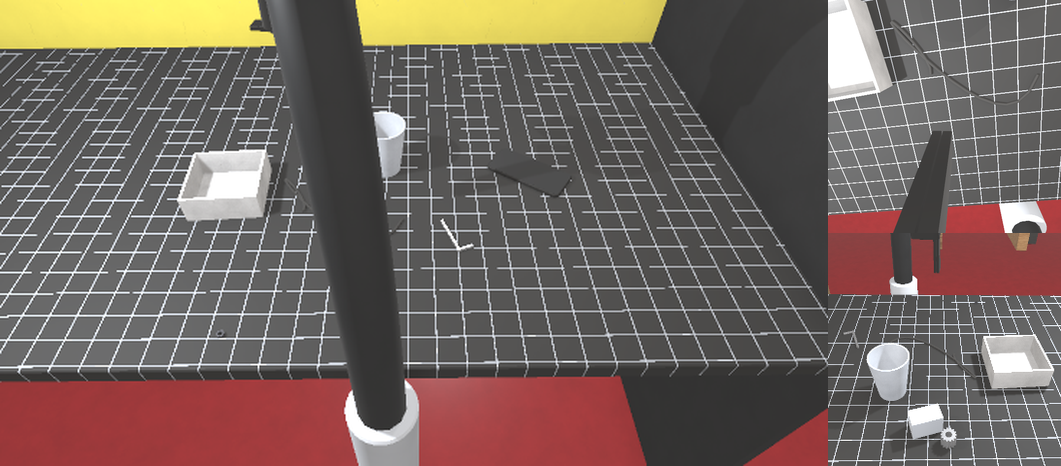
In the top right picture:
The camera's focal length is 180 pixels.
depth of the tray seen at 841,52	11.7 inches
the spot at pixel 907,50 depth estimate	11.3 inches
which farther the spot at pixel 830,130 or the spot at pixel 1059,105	The spot at pixel 830,130
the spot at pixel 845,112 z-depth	13.4 inches
